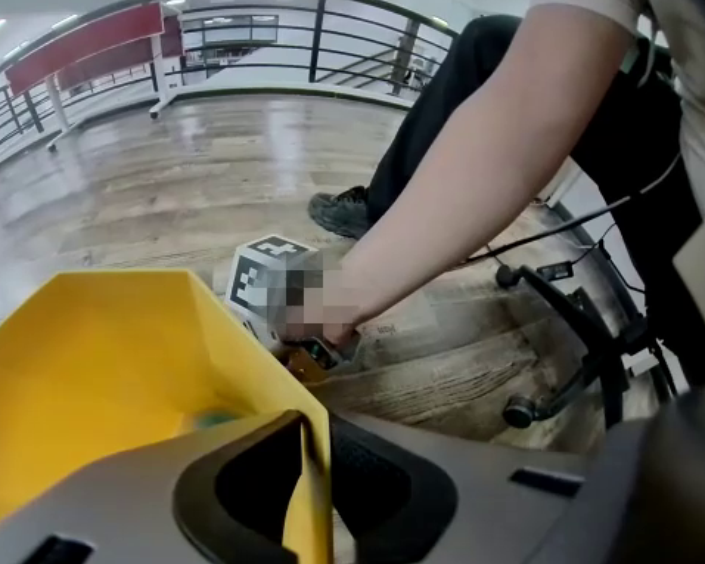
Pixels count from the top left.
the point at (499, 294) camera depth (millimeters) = 639
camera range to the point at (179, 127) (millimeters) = 882
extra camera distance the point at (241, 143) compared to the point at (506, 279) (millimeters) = 180
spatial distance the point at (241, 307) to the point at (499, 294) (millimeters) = 706
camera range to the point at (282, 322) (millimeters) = 215
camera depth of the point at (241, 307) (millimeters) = 209
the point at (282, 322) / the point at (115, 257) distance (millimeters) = 530
